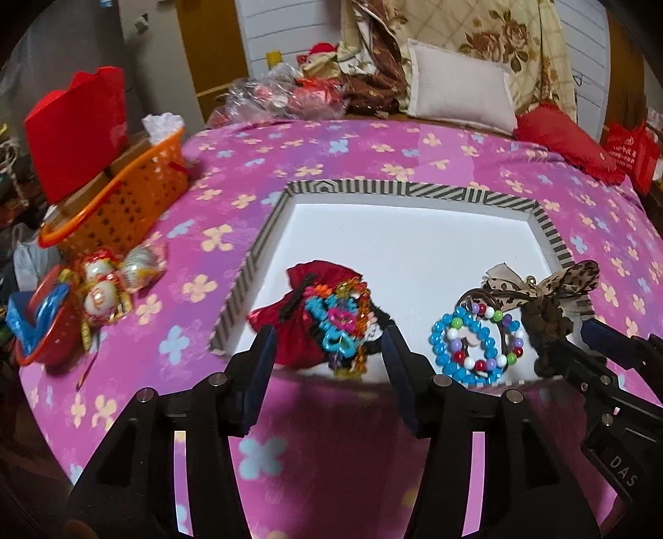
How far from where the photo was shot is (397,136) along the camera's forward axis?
48.2 centimetres

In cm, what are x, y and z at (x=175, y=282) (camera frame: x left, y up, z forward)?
(18.1, -1.3, 26.5)

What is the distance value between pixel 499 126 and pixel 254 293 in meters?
0.891

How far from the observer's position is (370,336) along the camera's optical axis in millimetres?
185

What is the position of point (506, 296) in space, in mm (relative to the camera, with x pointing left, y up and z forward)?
(-161, -23, 189)

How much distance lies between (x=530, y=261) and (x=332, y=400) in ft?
0.839

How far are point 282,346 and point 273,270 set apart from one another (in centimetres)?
9.8

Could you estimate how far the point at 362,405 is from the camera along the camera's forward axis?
0.536ft

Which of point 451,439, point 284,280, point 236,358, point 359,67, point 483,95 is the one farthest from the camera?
point 359,67

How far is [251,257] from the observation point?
0.746 ft

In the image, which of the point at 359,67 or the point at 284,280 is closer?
the point at 284,280

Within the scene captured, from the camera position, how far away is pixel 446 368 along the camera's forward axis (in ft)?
0.534

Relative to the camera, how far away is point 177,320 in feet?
0.749

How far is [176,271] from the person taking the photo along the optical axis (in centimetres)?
27.6

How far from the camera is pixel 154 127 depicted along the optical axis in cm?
33.2

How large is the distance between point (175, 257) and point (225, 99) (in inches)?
32.33

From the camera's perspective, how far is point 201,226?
0.332 meters

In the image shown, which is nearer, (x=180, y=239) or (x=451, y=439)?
(x=451, y=439)

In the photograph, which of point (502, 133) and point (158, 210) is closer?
point (158, 210)

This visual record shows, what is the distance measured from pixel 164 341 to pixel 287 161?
0.364 meters

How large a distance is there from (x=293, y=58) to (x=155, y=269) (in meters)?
1.057

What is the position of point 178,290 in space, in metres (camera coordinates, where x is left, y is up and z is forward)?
(0.170, -0.021, 0.256)

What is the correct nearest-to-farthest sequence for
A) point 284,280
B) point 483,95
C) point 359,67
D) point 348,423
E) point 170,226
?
1. point 348,423
2. point 284,280
3. point 170,226
4. point 483,95
5. point 359,67
